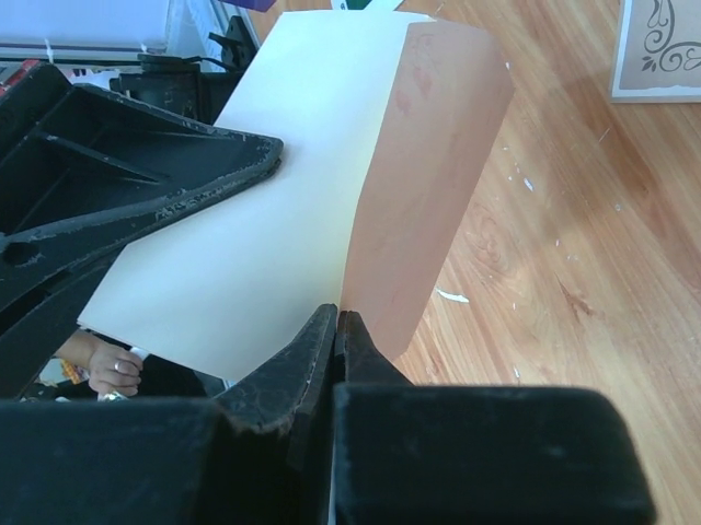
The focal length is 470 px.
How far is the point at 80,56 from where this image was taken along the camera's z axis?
2.280 feet

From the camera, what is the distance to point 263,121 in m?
0.164

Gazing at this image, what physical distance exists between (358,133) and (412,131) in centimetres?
1.9

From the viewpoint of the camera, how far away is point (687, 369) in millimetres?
224

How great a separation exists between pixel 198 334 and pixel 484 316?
0.778 ft

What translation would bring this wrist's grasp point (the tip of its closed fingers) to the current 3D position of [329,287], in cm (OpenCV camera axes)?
(-0.3, -1.0, -0.8)

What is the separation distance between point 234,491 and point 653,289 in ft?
0.806

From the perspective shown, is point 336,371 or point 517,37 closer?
point 336,371

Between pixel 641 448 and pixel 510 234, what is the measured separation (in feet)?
0.456

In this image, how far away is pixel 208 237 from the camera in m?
0.143

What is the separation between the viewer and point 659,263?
0.224 metres

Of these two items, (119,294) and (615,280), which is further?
(615,280)

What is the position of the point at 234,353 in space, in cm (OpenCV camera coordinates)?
(-3.2, 2.6, 13.2)

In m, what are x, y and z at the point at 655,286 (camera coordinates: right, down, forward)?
(0.151, 0.012, 0.228)

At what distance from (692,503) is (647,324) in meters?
0.094

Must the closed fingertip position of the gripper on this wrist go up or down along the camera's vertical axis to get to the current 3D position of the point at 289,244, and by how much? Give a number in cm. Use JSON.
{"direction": "up", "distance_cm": 2.3}

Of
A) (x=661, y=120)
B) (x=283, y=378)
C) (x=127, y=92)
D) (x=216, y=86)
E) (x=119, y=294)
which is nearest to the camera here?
(x=283, y=378)

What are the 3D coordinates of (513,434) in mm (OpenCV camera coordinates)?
(11, 12, 32)

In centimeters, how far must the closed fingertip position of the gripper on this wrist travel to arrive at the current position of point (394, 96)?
7.6

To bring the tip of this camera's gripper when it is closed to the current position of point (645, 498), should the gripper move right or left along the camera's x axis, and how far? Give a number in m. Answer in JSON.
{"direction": "right", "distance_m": 0.023}

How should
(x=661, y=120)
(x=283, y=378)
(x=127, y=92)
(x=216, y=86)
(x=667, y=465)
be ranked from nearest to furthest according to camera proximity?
(x=283, y=378) < (x=661, y=120) < (x=667, y=465) < (x=127, y=92) < (x=216, y=86)

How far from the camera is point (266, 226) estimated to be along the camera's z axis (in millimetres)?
143

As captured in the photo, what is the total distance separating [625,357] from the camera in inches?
9.78

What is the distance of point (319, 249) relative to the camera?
0.142 meters

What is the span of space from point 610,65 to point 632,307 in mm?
123

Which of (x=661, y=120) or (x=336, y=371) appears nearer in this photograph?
(x=336, y=371)

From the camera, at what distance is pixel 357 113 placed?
15.6 cm
